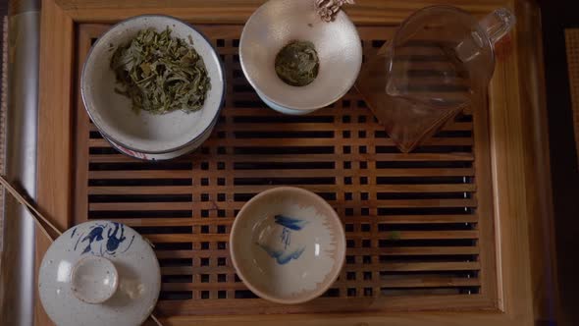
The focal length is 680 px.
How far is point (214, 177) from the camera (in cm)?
48.7
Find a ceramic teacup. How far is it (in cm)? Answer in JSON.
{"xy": [288, 244], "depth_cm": 48.8}
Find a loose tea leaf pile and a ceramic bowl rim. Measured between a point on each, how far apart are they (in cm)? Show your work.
Loose tea leaf pile: pixel (160, 73), depth ≈ 46.5 cm
Ceramic bowl rim: pixel (219, 69), depth ≈ 45.4 cm
Offset in the image plane ≈ 4.2 cm
Depth offset = 46.5 − 45.4 = 1.1 cm
Straight-line distance = √(offset in the image plane² + depth offset²) = √(4.2² + 1.1²) = 4.3 cm
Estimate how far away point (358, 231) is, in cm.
48.8
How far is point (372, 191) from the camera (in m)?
0.49
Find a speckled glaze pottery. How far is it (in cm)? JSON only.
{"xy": [144, 122], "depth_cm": 47.5}
